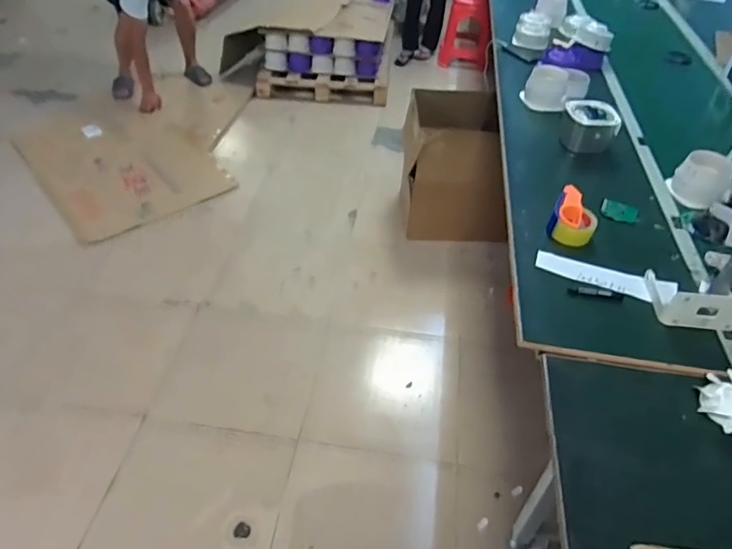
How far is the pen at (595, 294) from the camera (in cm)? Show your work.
Edges: (567, 289), (623, 295)
True size parallel to the image plane: about 11.9 cm
Size in pixels = sqrt((623 - 567)^2 + (295 - 289)^2) = 56 px
Focal length: about 540 px
Depth = focal length * true size / size in pixels = 540 * 11.9 / 56 = 114.8 cm
